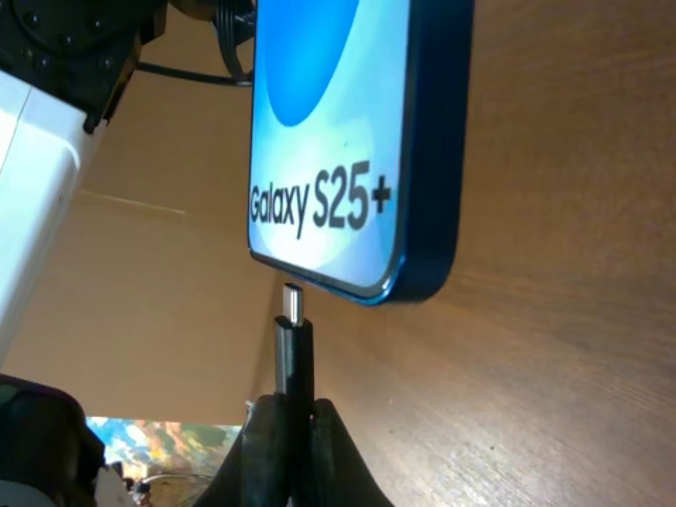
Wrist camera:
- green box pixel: Not in view.
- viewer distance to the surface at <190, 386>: 0.86 metres.
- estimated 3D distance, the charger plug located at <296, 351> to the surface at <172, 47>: 0.79 metres.
